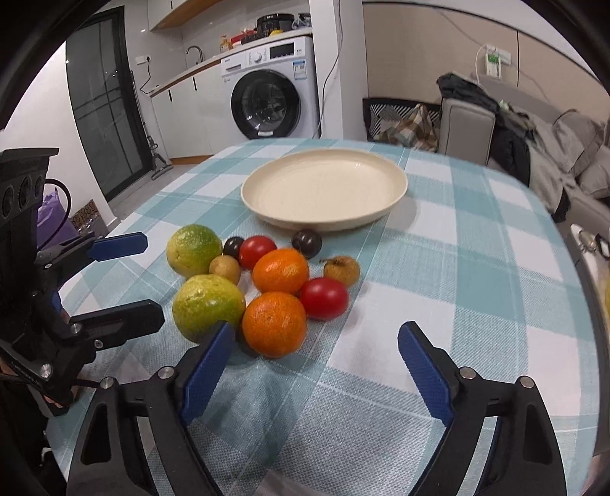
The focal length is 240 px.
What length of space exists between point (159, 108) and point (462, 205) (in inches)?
94.10

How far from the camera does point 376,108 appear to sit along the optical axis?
1.260 m

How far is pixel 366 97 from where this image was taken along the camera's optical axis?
49.27 inches

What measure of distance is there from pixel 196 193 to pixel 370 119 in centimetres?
143.3

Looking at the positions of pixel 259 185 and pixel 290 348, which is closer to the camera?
pixel 290 348

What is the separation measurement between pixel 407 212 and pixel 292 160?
186mm

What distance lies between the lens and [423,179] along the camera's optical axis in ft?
0.967

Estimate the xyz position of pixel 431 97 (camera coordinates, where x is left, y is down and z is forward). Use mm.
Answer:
(-730, -1062, 1077)

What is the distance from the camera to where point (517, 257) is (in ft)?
0.581

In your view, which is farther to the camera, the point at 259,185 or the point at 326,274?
the point at 259,185

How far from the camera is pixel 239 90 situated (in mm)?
1005

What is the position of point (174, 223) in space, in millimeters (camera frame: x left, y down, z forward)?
(195, -55, 275)

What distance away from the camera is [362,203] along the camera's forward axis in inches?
9.94

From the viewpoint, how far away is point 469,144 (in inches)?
25.60

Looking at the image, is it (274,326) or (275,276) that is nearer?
(274,326)

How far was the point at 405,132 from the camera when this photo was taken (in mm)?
1193

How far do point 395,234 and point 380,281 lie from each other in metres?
0.061

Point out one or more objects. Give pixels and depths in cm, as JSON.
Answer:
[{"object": "checked tablecloth", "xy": [477, 267], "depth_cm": 17.6}, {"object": "cream plate", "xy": [324, 191], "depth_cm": 27.7}]
